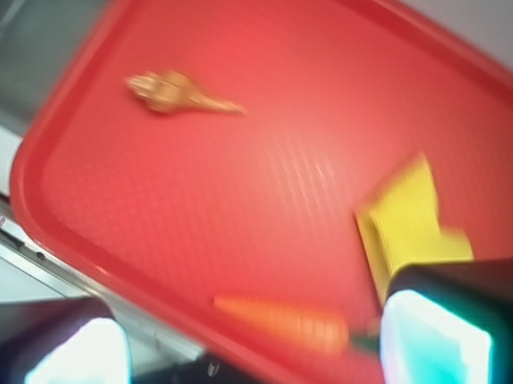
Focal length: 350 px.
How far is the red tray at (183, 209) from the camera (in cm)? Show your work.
Real size ≈ 30.3 cm
Opposite edges: (202, 341), (404, 6)
Apparent size = √((404 - 202)² + (341 - 6)²) = 391 px
Distance from the camera = focal length · real size / apparent size = 350 · 30.3 / 391 = 27.1 cm
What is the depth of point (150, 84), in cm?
24.2
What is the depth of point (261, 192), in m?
0.263
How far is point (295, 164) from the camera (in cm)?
26.7
